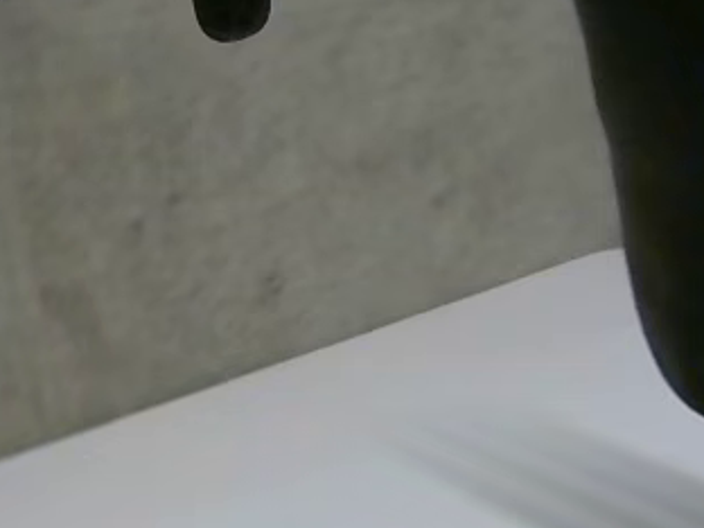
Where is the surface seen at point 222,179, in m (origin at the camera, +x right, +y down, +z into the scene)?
(-0.110, -0.071, 0.737)

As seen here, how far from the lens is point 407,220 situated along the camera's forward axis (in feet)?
2.82

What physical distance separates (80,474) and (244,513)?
132 mm

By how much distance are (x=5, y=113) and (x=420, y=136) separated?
39.2 centimetres

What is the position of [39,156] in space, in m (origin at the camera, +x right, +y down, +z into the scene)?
(-0.236, -0.081, 0.642)

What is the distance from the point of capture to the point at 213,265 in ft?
2.44

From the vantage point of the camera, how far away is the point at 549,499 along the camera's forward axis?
0.61m

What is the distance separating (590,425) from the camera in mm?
687

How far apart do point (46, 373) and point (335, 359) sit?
255 mm

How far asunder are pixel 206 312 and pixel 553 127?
0.43 metres

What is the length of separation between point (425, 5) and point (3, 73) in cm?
39.8

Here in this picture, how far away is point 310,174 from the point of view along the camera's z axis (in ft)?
2.58

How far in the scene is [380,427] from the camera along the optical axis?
69.1 cm

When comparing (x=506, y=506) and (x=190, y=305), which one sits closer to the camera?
(x=506, y=506)

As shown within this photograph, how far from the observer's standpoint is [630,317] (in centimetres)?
84.4

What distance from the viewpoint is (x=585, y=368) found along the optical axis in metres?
0.76

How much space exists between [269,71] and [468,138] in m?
0.23

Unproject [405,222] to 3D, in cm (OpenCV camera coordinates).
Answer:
(4.7, -4.0, 85.7)

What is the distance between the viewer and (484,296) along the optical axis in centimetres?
91.4
